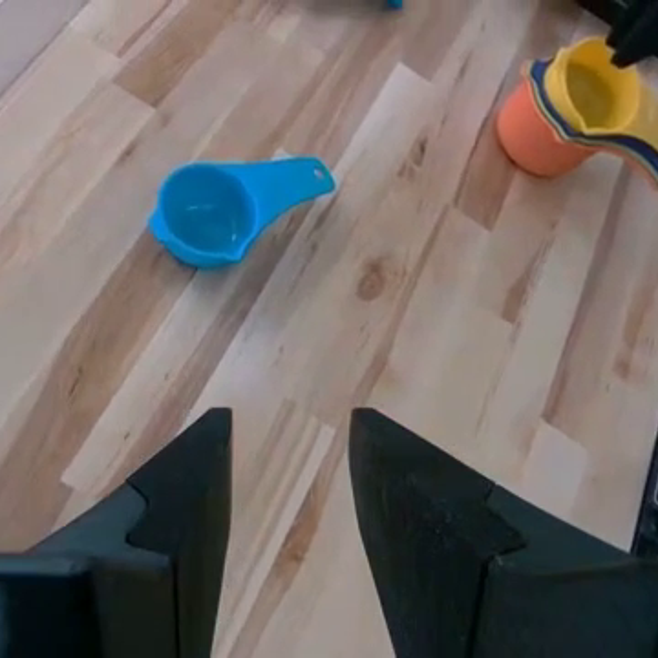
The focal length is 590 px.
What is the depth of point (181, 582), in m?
0.059
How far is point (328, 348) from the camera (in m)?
0.403
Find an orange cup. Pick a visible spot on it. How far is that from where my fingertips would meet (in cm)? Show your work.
Where the fingertips would meet: pixel (300, 437), depth: about 11.0 cm
Orange cup: pixel (547, 156), depth: about 47.5 cm
Ahead = object depth - fingertip depth = 47.5 - 11.0 = 36.5 cm
Right of the fingertips: about 23.4 cm
Down from the fingertips: about -16.3 cm
Straight-line distance = sqrt(ahead^2 + right^2 + down^2) = sqrt(36.5^2 + 23.4^2 + (-16.3)^2) = 46.3 cm
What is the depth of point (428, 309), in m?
0.433
